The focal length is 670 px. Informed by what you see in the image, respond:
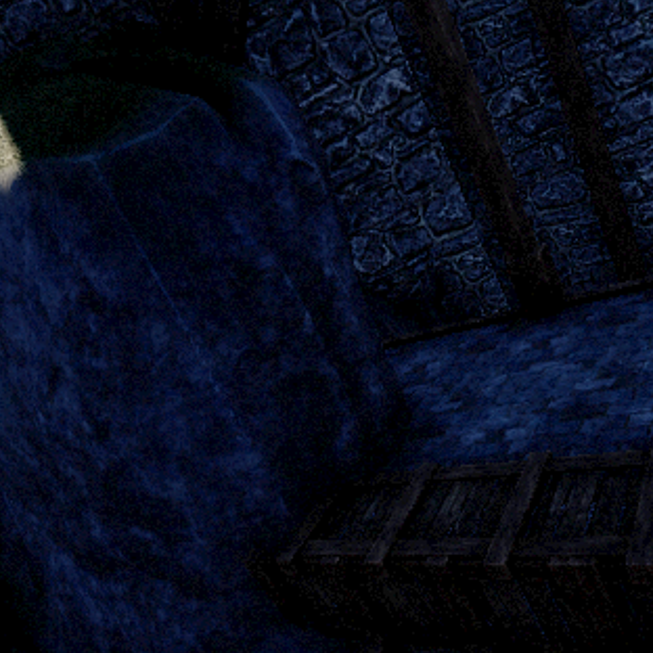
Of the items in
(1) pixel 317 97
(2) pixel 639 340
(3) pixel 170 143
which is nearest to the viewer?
(2) pixel 639 340

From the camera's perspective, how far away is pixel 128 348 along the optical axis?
6239mm

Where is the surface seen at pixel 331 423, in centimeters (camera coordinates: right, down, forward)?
(7, 92, 604)

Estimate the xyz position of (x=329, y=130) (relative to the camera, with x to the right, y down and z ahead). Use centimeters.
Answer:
(10, -249, 930)

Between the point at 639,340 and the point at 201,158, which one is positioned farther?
the point at 201,158

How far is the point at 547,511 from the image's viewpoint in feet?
14.4

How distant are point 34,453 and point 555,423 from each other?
5.24 m

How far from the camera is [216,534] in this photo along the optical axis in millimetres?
6105

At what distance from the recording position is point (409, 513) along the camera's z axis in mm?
5061

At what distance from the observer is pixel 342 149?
30.7 ft

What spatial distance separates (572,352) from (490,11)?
5.37 m

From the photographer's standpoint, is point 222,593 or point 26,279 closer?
point 222,593

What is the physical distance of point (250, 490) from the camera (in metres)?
5.98

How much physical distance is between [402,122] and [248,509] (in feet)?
18.5

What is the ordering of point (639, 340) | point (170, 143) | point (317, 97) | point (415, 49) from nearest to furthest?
point (639, 340)
point (170, 143)
point (317, 97)
point (415, 49)

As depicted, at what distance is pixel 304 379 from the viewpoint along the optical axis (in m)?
6.08

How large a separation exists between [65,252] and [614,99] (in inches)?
279

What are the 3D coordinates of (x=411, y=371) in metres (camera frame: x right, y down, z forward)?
(1.01, 0.56, 7.66)

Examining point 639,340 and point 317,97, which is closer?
point 639,340

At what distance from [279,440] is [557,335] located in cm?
299

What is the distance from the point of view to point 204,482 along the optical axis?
6.11m

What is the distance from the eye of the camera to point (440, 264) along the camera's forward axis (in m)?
9.78

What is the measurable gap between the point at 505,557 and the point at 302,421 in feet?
8.05
